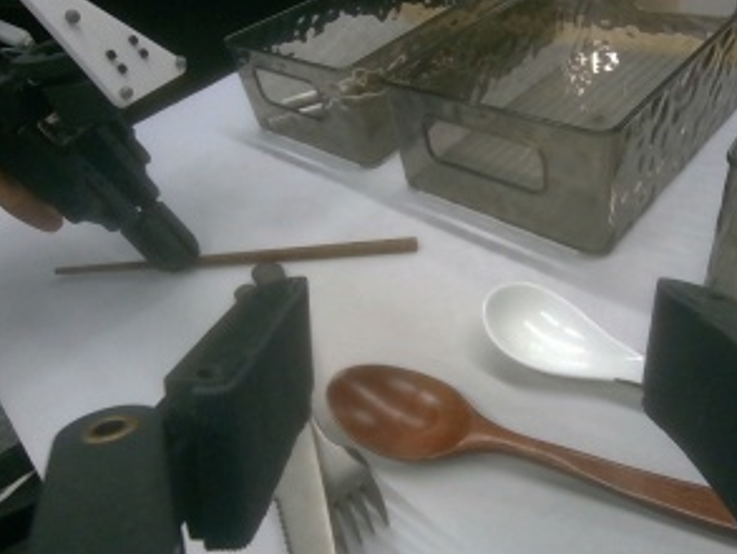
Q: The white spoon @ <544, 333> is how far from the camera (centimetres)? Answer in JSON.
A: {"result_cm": 24.3}
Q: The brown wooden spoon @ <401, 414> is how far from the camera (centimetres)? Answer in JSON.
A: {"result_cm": 22.4}
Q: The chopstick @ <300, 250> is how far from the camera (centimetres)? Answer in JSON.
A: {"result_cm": 34.7}
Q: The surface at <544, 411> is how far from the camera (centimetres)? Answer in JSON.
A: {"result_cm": 22.8}
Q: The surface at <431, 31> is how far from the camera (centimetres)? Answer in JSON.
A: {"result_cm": 38.7}
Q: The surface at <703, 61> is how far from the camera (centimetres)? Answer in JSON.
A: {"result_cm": 27.3}
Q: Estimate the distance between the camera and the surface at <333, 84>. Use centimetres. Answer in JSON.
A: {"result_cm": 36.8}
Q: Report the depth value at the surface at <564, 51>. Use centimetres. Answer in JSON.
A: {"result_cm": 45.1}
